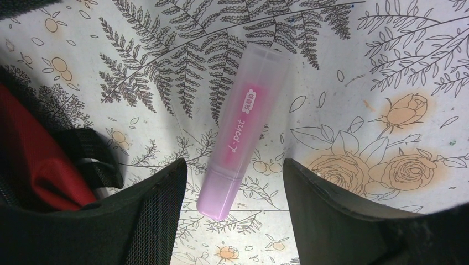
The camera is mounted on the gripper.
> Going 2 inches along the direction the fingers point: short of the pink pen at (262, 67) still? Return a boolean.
false
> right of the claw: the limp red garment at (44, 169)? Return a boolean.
false
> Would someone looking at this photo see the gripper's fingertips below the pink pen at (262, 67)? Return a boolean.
True.
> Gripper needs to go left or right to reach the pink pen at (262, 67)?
Right, as far as I can tell.
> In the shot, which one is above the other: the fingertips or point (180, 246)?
The fingertips appear above point (180, 246) in the shot.
